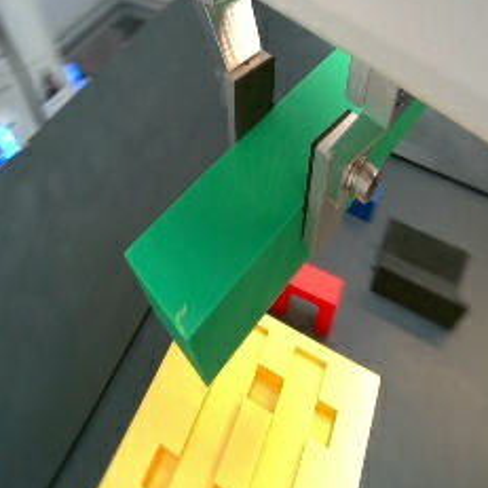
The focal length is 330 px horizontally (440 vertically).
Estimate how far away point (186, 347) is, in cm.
12.7
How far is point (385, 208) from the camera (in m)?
0.556
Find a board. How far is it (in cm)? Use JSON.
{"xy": [178, 442], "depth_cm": 33.7}
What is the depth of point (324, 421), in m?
0.373
